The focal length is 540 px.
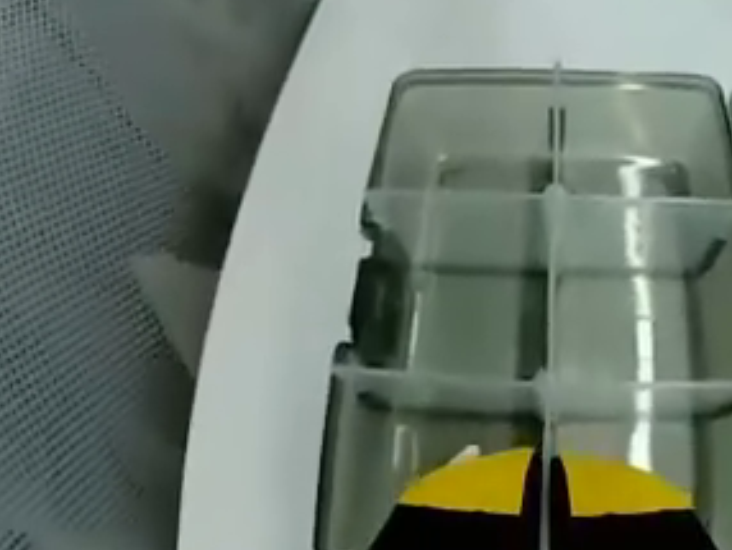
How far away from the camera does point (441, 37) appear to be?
0.818ft

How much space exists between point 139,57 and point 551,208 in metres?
0.201

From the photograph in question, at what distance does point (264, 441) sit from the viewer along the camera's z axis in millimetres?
192

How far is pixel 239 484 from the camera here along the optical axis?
0.617ft

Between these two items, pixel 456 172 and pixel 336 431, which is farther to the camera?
pixel 456 172

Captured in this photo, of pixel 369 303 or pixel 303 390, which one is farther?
pixel 303 390

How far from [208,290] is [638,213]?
0.642ft

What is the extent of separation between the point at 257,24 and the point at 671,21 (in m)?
0.221

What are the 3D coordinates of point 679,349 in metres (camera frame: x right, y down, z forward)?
(0.102, 0.027, 0.157)

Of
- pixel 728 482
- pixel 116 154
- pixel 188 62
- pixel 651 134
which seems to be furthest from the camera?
pixel 188 62

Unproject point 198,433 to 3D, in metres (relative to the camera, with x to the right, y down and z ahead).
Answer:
(-0.069, 0.061, 0.201)

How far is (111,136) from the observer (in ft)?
0.728

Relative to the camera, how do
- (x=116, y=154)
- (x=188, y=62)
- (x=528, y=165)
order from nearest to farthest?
(x=528, y=165) < (x=116, y=154) < (x=188, y=62)

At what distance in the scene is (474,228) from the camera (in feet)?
0.544

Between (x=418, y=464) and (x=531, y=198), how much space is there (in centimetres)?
9.3

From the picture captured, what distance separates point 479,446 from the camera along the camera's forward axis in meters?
0.167

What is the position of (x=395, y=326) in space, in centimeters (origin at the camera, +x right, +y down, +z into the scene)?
(1.0, 1.7, 18.3)

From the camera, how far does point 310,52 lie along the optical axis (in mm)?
271

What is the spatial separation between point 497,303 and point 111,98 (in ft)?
0.624

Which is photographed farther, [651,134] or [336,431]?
[651,134]

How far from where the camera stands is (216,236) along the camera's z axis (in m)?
0.262

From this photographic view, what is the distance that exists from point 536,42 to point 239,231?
0.535ft

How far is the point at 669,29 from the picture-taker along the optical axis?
21.4 cm
